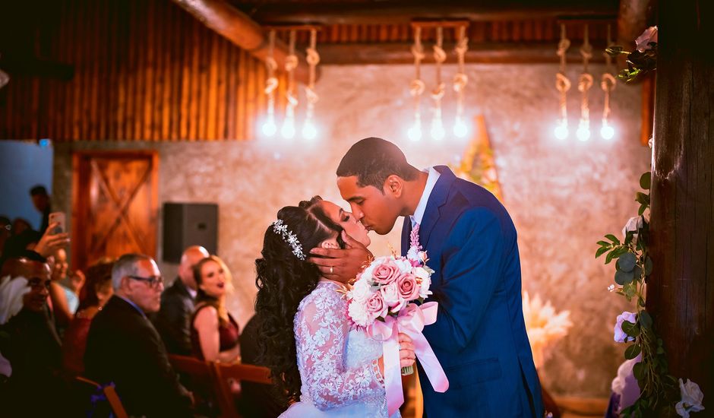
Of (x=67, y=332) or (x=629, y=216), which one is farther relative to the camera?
(x=629, y=216)

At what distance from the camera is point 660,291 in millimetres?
2436

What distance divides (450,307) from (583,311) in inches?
204

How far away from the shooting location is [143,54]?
8.08 metres

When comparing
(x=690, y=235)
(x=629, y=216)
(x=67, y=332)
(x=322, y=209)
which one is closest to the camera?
(x=690, y=235)

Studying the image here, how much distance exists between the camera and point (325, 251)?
9.01 feet

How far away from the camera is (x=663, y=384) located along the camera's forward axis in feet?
7.86

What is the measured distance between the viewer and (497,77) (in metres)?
7.32

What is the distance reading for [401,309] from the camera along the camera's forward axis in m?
2.30

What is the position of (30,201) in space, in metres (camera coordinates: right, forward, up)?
(-5.80, 12.51, 0.14)

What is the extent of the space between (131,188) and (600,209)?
521cm

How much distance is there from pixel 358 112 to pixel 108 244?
3.36 m

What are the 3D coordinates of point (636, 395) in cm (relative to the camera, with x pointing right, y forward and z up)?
(137, 344, -91)

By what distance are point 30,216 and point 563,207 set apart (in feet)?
31.0

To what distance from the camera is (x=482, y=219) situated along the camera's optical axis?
241cm

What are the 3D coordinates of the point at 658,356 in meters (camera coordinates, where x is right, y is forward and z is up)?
(1.05, 2.44, -0.51)

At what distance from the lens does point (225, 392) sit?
4.41m

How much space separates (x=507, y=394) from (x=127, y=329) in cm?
259

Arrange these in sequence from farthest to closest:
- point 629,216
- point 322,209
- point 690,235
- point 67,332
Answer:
point 629,216
point 67,332
point 322,209
point 690,235

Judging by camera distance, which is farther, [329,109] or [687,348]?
[329,109]

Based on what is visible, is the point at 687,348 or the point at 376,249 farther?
the point at 376,249

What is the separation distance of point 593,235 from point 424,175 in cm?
490

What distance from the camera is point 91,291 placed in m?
4.95
